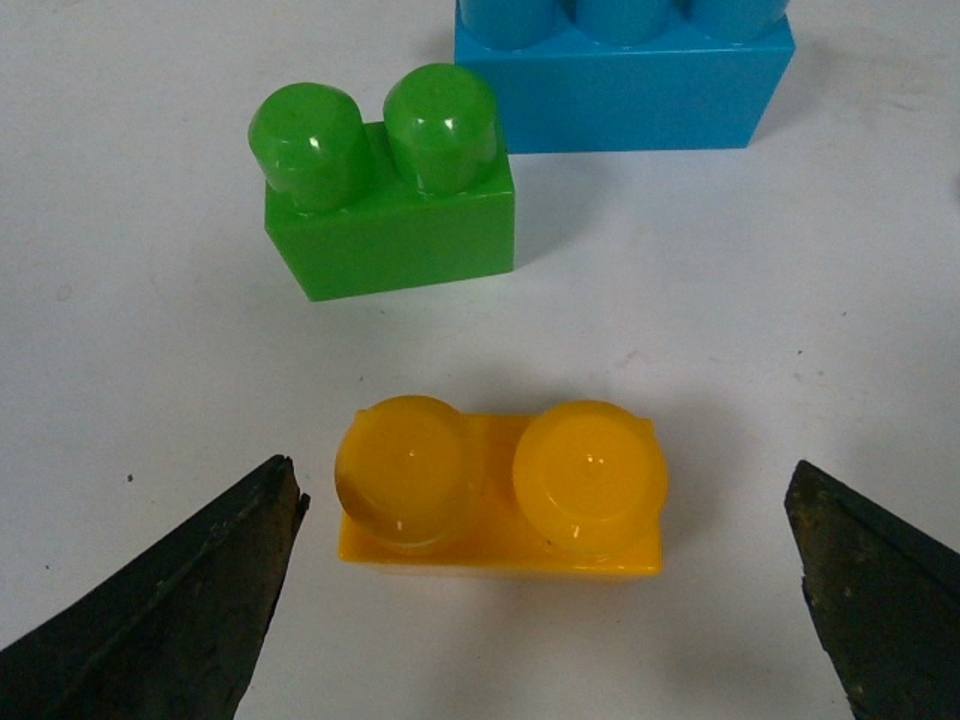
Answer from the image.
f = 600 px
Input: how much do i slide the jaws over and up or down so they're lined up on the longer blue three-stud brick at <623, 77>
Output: right 3.2 centimetres and up 5.4 centimetres
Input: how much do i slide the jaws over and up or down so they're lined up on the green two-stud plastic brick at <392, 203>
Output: left 3.1 centimetres and up 2.9 centimetres
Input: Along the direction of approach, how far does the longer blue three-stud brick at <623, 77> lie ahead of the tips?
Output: 11.2 centimetres
